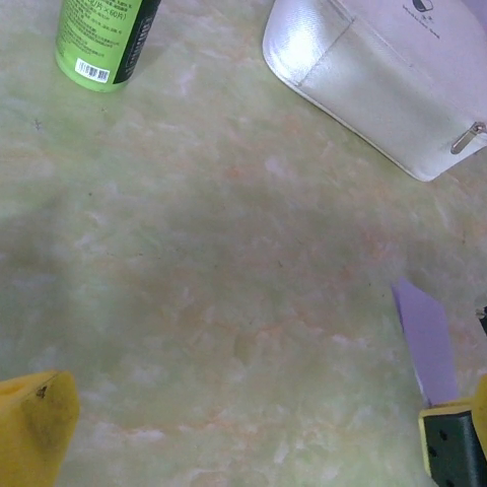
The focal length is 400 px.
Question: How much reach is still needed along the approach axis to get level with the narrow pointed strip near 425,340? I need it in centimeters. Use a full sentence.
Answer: The remaining forward travel before the fingers are even with the narrow pointed strip near 425,340 is 20.0 cm.

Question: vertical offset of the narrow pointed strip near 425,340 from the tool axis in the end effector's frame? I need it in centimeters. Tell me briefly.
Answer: Move the gripper 17.5 cm down.

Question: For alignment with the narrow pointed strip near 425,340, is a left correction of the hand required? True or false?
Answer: False.

